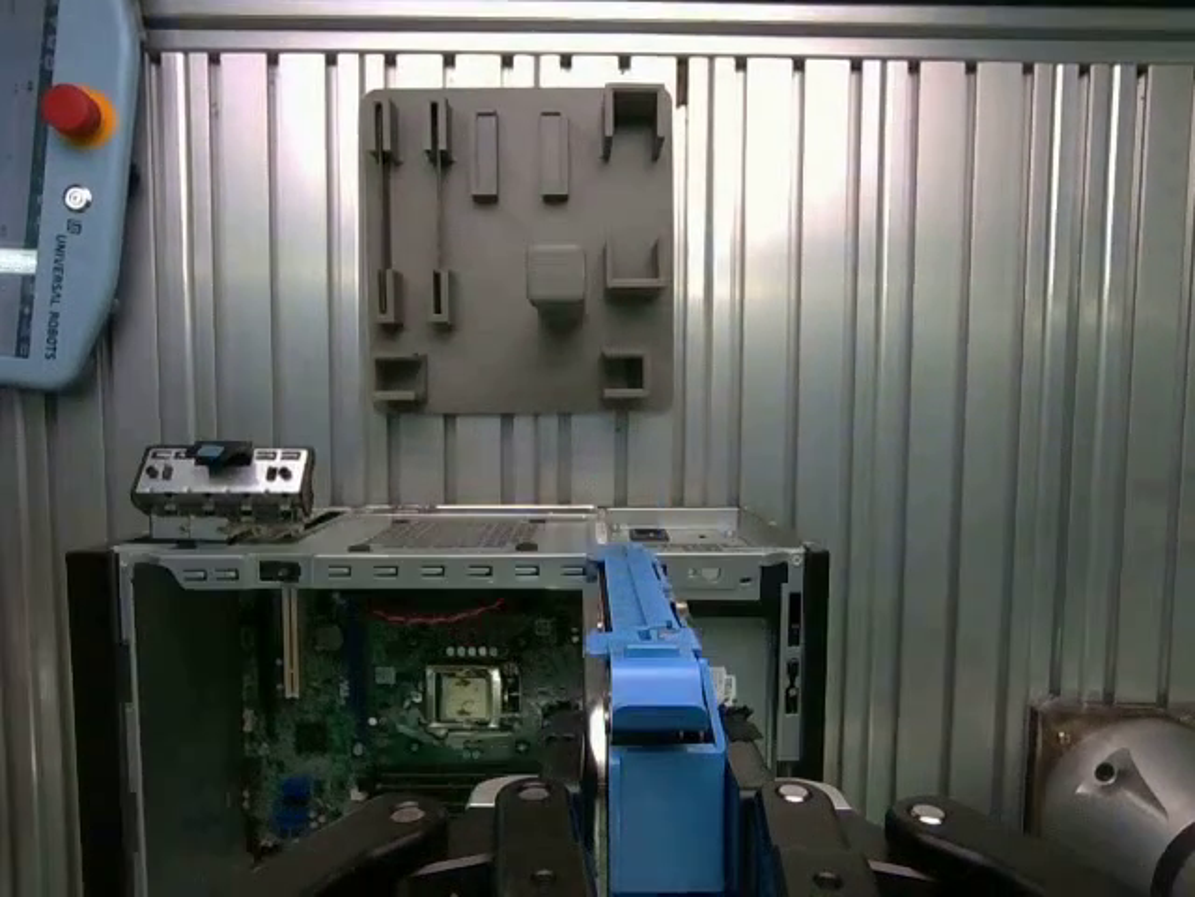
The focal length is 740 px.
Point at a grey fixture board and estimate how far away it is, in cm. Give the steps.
Location: (516, 204)
Opposite edges: (515, 89), (522, 412)
Apparent span = sqrt((522 - 515)^2 + (412 - 89)^2) = 323 px
Actual span: about 21.4 cm
Depth = focal length * actual span / apparent span = 740 * 21.4 / 323 = 49.0 cm
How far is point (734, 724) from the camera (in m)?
0.14
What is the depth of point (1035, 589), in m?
0.52
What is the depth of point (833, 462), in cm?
51.4
